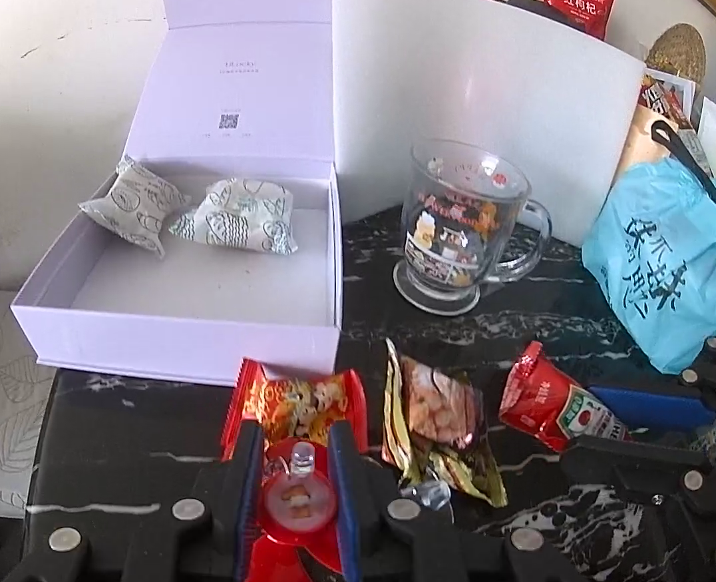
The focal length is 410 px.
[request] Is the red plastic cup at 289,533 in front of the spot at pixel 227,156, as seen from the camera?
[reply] Yes.
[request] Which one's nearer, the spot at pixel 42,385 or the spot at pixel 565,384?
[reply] The spot at pixel 565,384.
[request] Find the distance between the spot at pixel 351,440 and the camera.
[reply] 10.7 centimeters.
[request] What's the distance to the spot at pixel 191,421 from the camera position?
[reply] 23.1 centimeters.
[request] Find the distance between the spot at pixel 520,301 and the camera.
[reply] 36.3 centimeters.
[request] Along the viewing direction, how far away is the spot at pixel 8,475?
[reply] 38.2 centimeters.
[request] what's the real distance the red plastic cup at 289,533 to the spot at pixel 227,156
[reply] 36.7 centimeters.
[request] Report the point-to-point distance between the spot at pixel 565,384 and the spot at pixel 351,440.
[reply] 8.0 centimeters.
